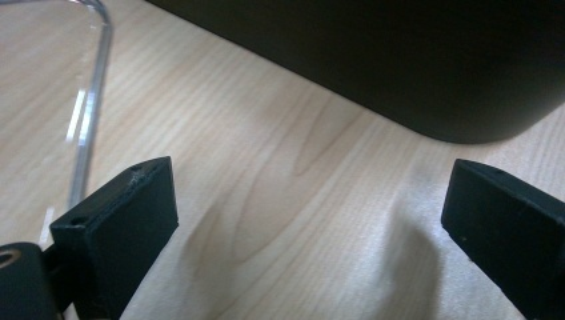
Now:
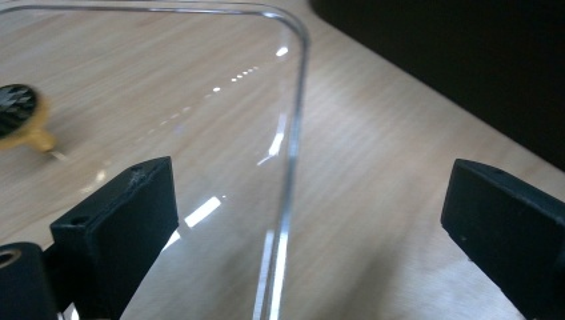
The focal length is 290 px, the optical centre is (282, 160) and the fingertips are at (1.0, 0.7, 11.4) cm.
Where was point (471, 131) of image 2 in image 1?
[292, 91]
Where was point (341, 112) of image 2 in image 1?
[149, 98]
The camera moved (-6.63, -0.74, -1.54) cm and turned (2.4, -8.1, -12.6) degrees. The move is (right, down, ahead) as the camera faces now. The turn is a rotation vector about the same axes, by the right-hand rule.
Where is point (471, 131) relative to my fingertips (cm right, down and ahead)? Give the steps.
Match in image 1: (292, 91)
Lens distortion: small
With the camera's turn undone = (292, 91) rotated by (-2.4, 8.1, 12.6) degrees = (347, 111)
Disparity in x = 347 - 471 = -124 px
Pixels from centre = 347 - 282 = 65 px
Depth = (focal length * move right - pixels from centre * move ahead) / disparity = (290 * (-6.63) - 65 * (-1.54)) / (-124) = (-1922.7 - (-100.1)) / (-124) = -1822.6 / (-124) = 14.7 cm
Right of the camera = (x - centre x) * depth / focal length = (471 - 282) * 14.7 / 290 = 9.6 cm
Down from the camera = (y - centre y) * depth / focal length = (131 - 160) * 14.7 / 290 = -1.5 cm
From the fingertips = (right, down, depth) - fingertips = (9.6, -1.5, 14.7) - (1.0, 0.7, 11.4) = (8.6, -2.2, 3.3) cm
Between the fingers? no
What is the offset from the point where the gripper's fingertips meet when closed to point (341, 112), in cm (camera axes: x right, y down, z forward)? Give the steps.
Match in image 1: (149, 98)
Lens distortion: small
With the camera's turn undone = (149, 98) rotated by (-2.4, 8.1, 12.6) degrees = (211, 92)
Disparity in x = 211 - 341 = -130 px
Pixels from centre = 211 - 282 = -71 px
Depth = (focal length * move right - pixels from centre * move ahead) / disparity = (290 * (-6.63) - (-71) * (-1.54)) / (-130) = (-1922.7 - 109.34) / (-130) = -2032.04 / (-130) = 15.6 cm
Right of the camera = (x - centre x) * depth / focal length = (341 - 282) * 15.6 / 290 = 3.2 cm
Down from the camera = (y - centre y) * depth / focal length = (112 - 160) * 15.6 / 290 = -2.6 cm
From the fingertips = (right, down, depth) - fingertips = (3.2, -2.6, 15.6) - (1.0, 0.7, 11.4) = (2.2, -3.3, 4.2) cm
Between the fingers? no
